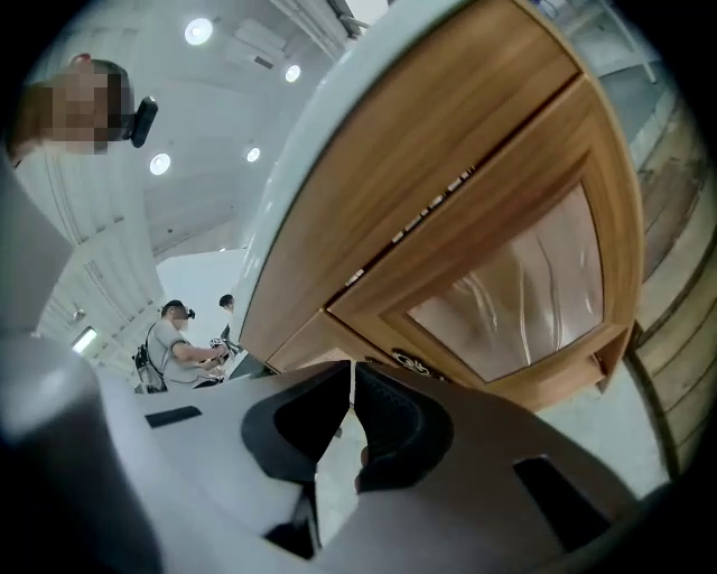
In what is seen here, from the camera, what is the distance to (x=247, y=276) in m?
0.171

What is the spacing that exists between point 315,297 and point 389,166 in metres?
0.123

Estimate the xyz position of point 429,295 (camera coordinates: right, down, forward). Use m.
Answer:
(0.056, 0.011, 0.124)

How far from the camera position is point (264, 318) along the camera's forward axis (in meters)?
0.211

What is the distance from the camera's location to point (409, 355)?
0.563 ft

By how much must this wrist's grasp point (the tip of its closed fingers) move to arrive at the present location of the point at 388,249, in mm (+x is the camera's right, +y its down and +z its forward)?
(28, -75, 5)

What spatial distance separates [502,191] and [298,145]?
0.123 m

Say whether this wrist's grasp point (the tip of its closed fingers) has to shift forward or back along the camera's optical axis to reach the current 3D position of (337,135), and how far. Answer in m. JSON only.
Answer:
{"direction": "back", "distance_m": 0.028}

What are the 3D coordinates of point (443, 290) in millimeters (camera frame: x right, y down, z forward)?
(65, 7, 119)

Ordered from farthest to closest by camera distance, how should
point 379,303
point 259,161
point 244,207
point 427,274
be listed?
1. point 244,207
2. point 259,161
3. point 379,303
4. point 427,274

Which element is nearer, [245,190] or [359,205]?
[359,205]

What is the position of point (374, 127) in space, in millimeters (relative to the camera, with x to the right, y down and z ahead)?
(10, -83, 72)

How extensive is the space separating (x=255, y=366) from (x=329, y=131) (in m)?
1.047

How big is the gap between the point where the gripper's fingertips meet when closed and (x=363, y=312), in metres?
0.053

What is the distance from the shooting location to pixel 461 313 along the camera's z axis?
0.416 feet

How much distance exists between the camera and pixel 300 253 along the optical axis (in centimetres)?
13.3

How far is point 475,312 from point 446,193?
9.8 centimetres

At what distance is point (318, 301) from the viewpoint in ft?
0.521

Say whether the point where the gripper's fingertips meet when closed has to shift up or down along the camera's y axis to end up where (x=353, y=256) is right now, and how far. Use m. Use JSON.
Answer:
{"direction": "up", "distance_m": 0.072}

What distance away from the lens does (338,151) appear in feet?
0.277

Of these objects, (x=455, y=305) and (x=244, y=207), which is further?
(x=244, y=207)

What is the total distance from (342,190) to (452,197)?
0.065 metres

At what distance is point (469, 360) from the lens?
157 millimetres

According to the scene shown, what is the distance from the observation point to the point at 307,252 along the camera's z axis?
13.1 centimetres

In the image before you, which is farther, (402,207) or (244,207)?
(244,207)

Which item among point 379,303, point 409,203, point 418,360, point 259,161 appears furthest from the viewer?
point 259,161

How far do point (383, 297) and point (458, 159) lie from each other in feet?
0.349
